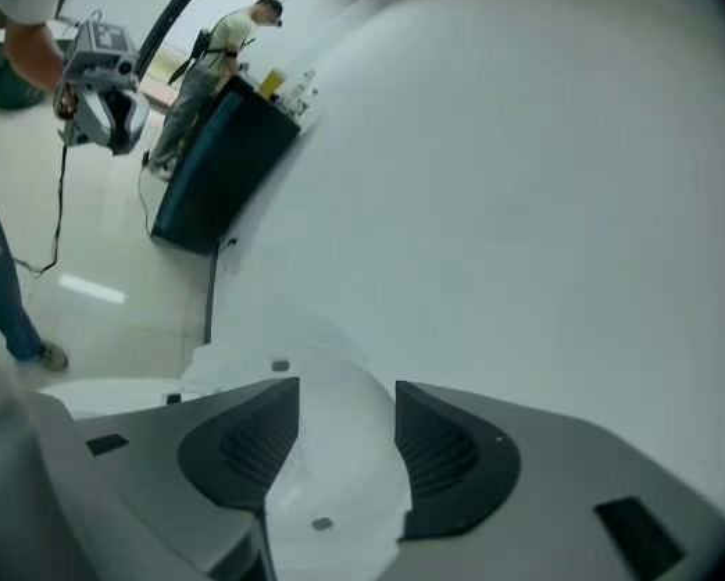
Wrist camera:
range to the spot at <432, 359>: 31.7 cm
range to the spot at <418, 284>: 36.5 cm
range to the spot at <449, 338>: 31.1 cm
